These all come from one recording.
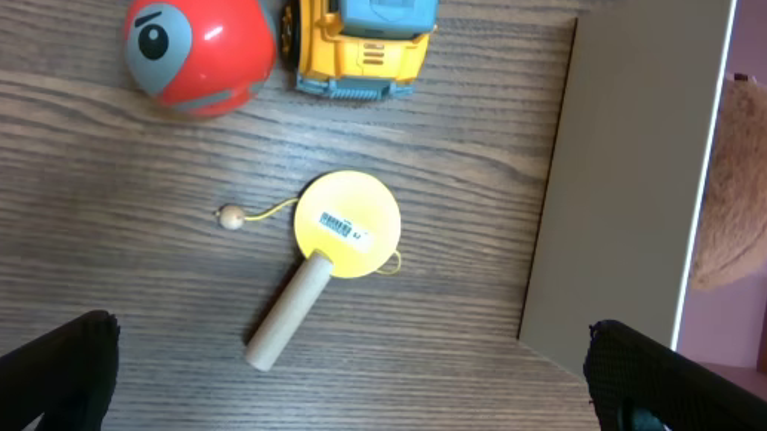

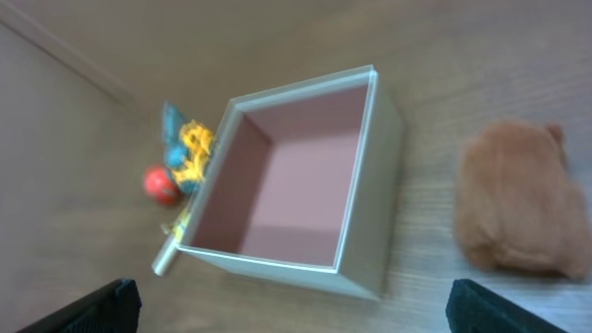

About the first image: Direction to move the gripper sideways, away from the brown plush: left.
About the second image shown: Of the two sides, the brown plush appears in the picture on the right.
